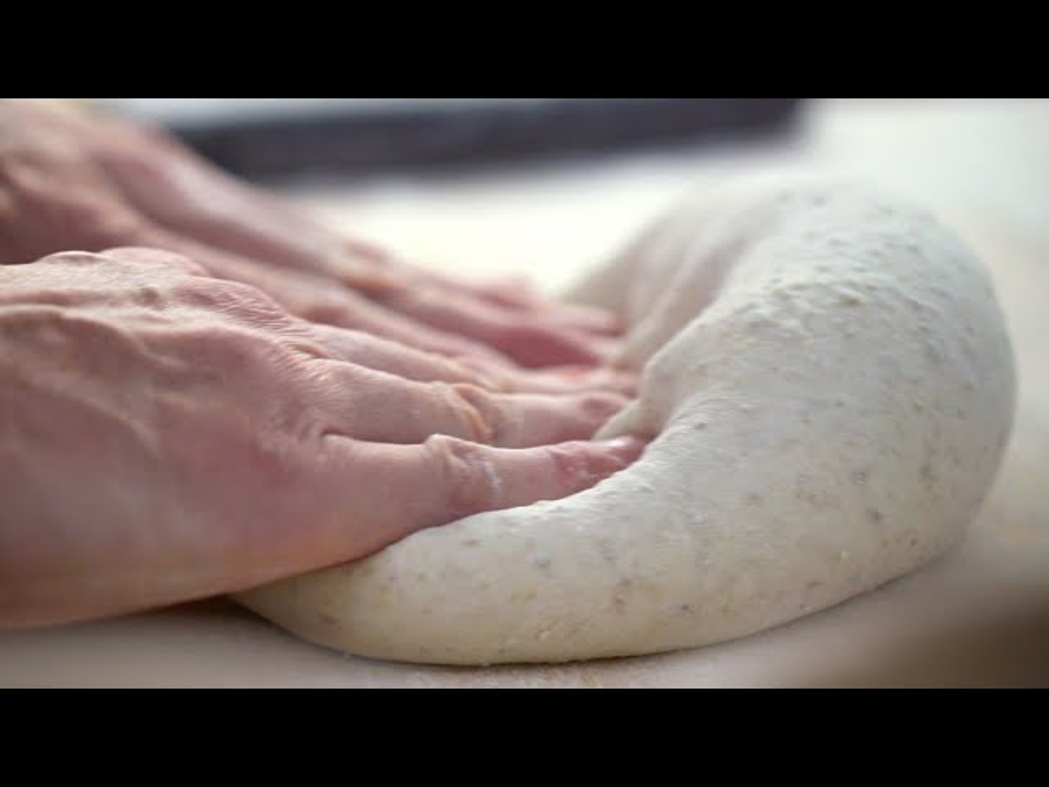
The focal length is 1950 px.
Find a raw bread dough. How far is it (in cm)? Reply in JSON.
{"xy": [738, 458], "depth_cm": 52.8}
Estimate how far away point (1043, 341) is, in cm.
74.2
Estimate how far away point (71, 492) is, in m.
0.491
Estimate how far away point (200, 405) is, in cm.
50.7
